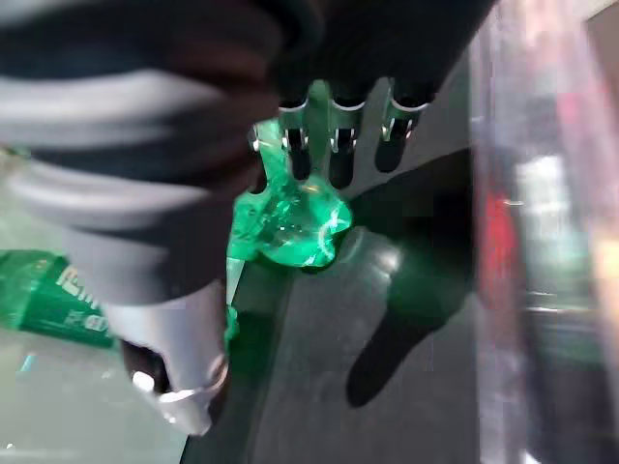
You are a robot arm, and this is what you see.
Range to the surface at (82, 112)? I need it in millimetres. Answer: 43
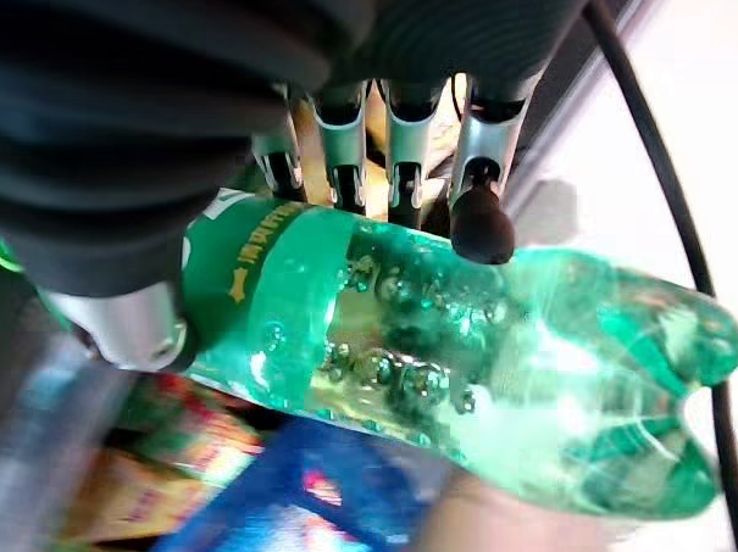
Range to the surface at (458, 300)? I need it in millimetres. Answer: 101
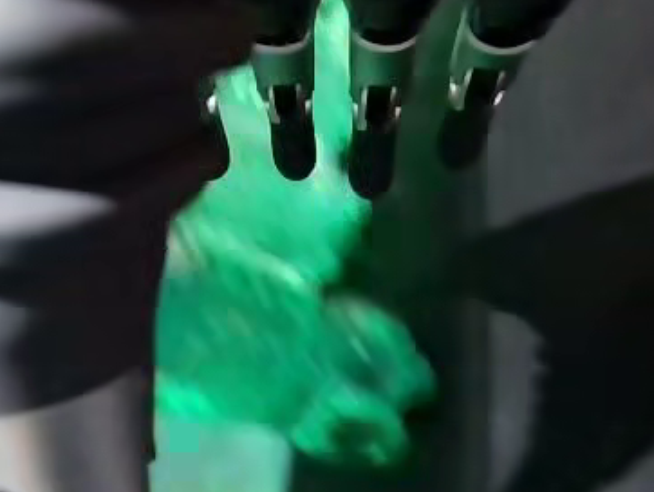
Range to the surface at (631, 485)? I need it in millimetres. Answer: 191
